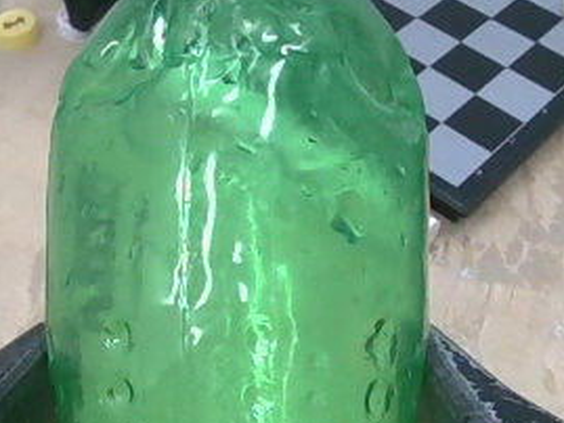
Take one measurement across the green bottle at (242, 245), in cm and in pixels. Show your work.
Physical size ≈ 5.5 cm
Opposite edges: (49, 245), (424, 245)
Size in pixels = 424 - 49 = 375 px
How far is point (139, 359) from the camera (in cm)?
10.3
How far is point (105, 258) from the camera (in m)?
0.108
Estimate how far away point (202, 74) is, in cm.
11.1
